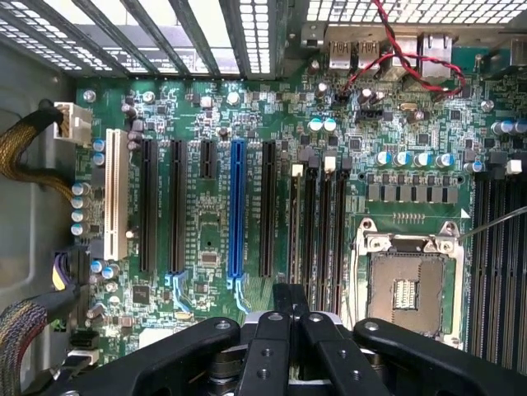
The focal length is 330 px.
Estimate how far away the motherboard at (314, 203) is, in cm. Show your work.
Physical size ≈ 27.2 cm
Opposite edges: (73, 213), (473, 197)
Size in pixels = √((473 − 73)² + (213 − 197)²) = 400 px
Distance = focal length × physical size / size in pixels = 330 × 27.2 / 400 = 22.4 cm
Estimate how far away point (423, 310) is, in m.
0.22
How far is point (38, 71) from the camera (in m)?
0.20
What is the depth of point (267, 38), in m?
0.16
